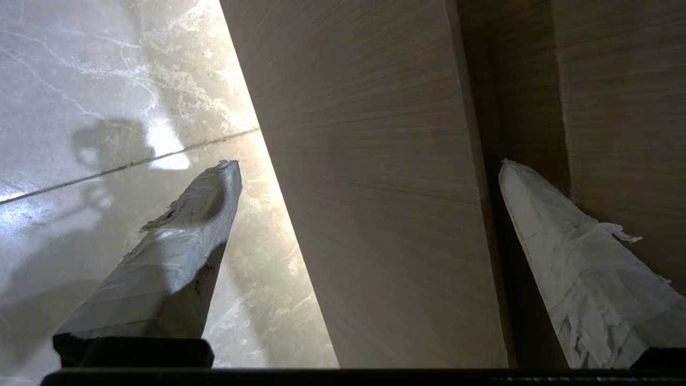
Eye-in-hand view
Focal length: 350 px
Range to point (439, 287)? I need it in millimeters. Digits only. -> 160
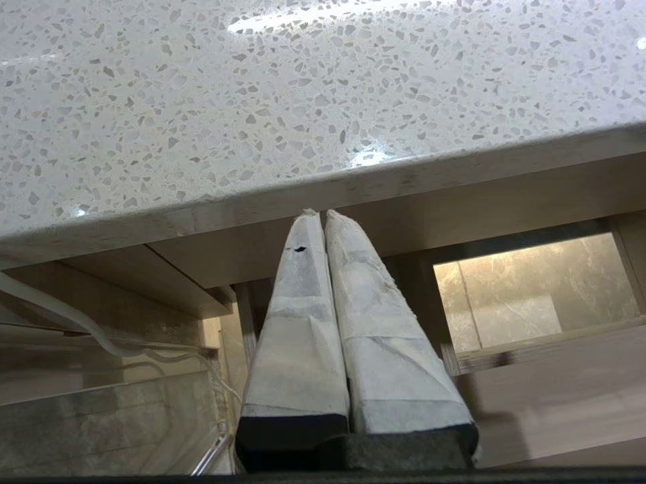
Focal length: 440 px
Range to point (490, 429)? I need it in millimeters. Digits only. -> 705
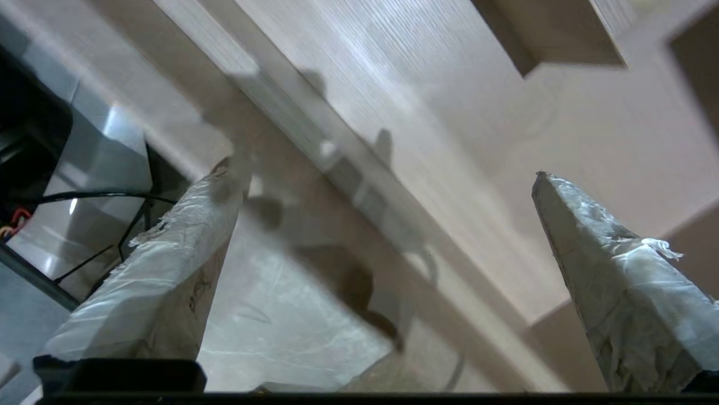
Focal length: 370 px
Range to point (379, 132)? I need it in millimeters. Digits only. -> 352
